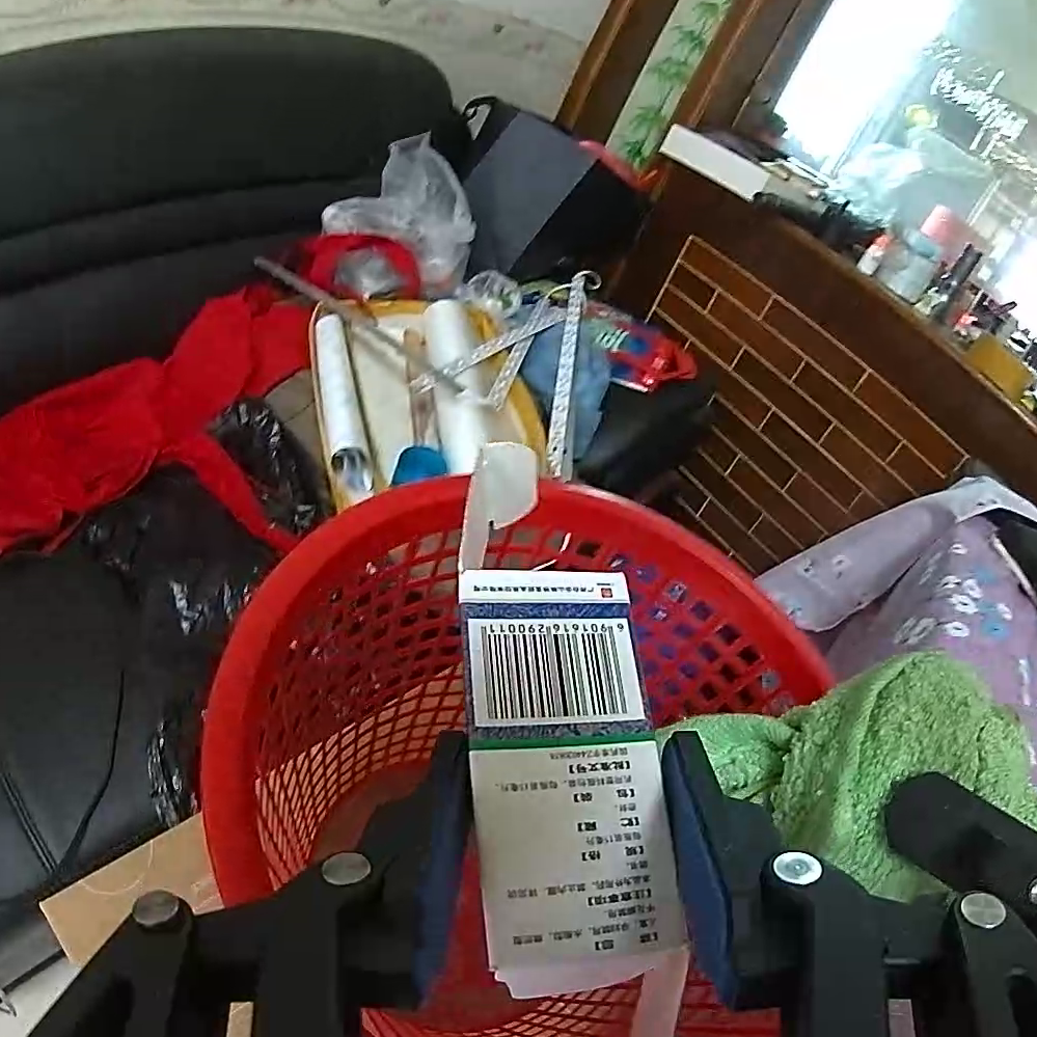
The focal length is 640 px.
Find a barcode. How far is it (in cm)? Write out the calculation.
Position in the image: (530, 669)
Endpoints: (473, 673), (636, 670)
Size in pixels = sqrt((636 - 473)^2 + (673 - 670)^2) = 163 px
True size: about 3.0 cm
Depth = focal length * true size / size in pixels = 640 * 3.0 / 163 = 11.8 cm
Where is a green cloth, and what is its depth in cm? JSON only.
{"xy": [824, 766], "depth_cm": 12.3}
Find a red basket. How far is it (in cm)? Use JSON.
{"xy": [282, 719], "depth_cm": 15.0}
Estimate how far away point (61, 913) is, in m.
0.195
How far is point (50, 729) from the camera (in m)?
0.388
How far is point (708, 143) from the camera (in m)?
0.828
